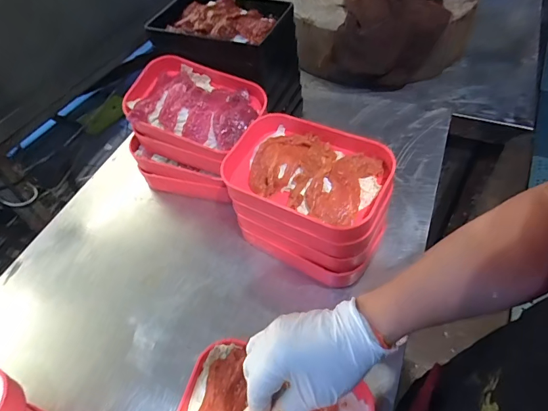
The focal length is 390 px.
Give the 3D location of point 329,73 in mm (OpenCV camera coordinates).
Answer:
(108, -257, 760)

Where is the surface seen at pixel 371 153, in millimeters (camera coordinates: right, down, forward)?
(114, -61, 455)

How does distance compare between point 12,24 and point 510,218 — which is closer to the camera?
point 510,218

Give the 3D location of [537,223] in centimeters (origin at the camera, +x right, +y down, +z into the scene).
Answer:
(21.4, 1.5, 31.2)

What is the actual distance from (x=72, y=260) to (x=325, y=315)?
1.394 feet

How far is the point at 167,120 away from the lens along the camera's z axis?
1.756 ft

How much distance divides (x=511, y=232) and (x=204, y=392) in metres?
0.338

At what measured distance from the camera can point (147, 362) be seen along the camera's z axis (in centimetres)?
46.2

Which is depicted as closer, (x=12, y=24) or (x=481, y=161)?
(x=481, y=161)

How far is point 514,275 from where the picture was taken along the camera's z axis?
321mm

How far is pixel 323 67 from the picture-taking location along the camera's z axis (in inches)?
29.84

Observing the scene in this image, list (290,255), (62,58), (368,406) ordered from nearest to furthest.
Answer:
(368,406)
(290,255)
(62,58)

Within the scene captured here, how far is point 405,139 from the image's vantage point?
0.639m

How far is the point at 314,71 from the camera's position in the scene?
77.6 cm

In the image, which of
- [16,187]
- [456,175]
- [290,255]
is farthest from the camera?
[16,187]

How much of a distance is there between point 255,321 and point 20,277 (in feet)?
1.142

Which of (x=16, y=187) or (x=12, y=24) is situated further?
(x=12, y=24)

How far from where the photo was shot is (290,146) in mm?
475

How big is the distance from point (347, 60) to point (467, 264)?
50.2cm

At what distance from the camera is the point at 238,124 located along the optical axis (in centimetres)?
52.1

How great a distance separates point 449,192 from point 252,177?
0.548 metres

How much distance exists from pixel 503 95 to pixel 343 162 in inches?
17.73

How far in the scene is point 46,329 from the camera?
511 millimetres
